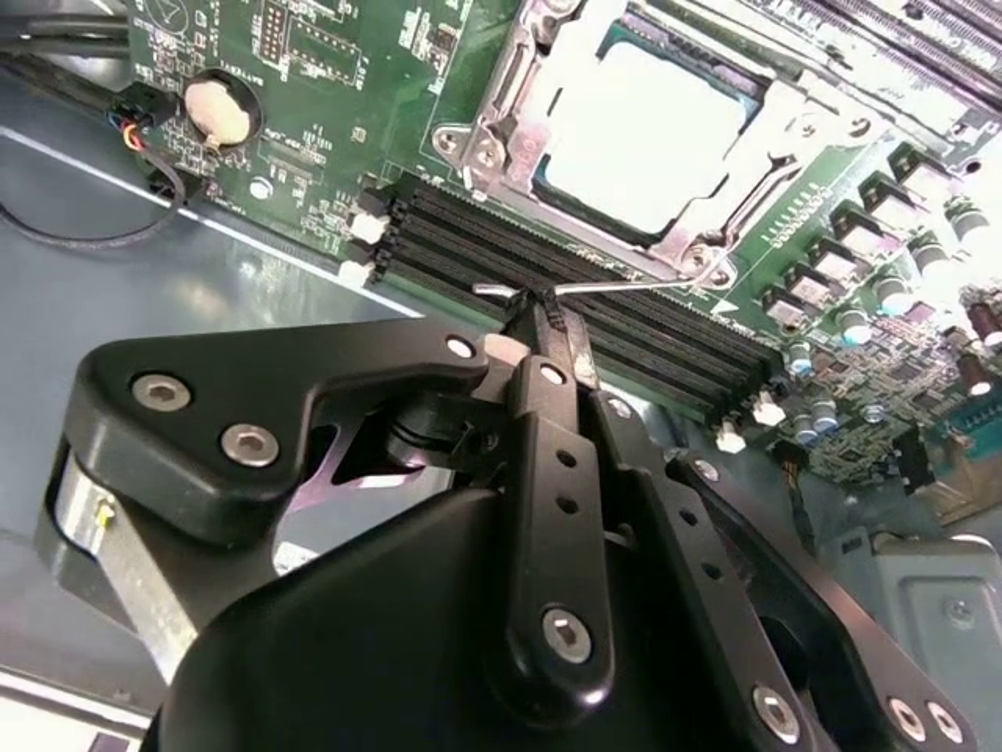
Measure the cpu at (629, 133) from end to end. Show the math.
Real size ~ 4.7 cm
Opposite edges: (562, 100), (717, 178)
Size in pixels = sqrt((717 - 562)**2 + (178 - 100)**2) = 174 px
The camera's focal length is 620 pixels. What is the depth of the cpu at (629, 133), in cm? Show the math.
Distance = focal length * real size / size in pixels = 620 * 4.7 / 174 = 16.7 cm
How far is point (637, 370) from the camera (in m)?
0.23
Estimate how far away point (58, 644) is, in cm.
12.5
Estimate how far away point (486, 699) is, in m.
0.06
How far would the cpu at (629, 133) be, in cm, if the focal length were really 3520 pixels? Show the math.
Distance = focal length * real size / size in pixels = 3520 * 4.7 / 174 = 95.1 cm
